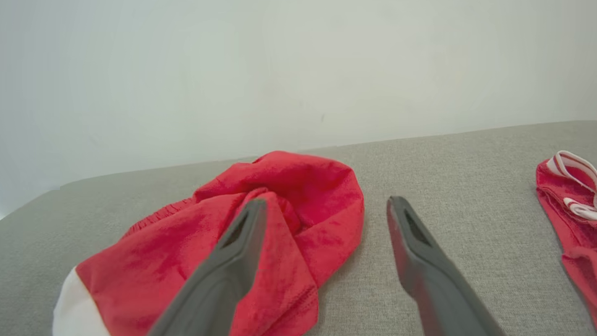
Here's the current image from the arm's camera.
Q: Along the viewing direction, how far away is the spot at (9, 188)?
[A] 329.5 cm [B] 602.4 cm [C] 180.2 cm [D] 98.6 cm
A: D
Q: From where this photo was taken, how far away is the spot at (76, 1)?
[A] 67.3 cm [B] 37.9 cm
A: A
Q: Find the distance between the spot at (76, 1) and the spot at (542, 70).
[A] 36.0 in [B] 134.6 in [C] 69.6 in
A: A
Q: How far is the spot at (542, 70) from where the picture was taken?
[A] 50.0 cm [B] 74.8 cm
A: A
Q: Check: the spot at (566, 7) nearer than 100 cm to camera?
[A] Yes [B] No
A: A
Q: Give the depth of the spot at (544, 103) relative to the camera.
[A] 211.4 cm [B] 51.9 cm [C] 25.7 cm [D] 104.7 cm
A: B
